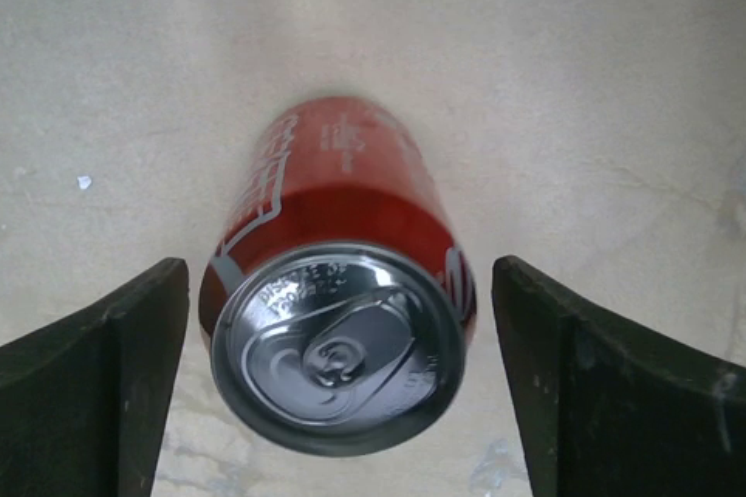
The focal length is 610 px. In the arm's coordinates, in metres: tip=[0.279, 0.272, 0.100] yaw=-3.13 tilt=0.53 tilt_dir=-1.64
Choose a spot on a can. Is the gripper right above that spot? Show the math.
Can: pixel (339, 287)
Where the gripper would land: (339, 267)
Offset right in the picture ≈ -0.002 m
Offset up in the picture ≈ 0.010 m (as if seen from straight overhead; perspective puts the point's pixel below the landing spot)
Picture right, in the arm's axes = (cos(yaw), sin(yaw)) = (cos(-3.13), sin(-3.13)) = (-1.000, -0.012)
Picture up, in the arm's axes = (-sin(yaw), cos(yaw)) = (0.012, -1.000)
Move = offset right × picture right + offset up × picture up = -0.002 × (-1.000, -0.012) + 0.010 × (0.012, -1.000) = (0.002, -0.010) m
Target = tip + move = (0.279, 0.272) + (0.002, -0.010) = (0.281, 0.262) m
Distance to move = √(0.002² + (-0.010)²) = 0.010 m
Lined up (within 0.02 m)? 0.010 < 0.02, so yes
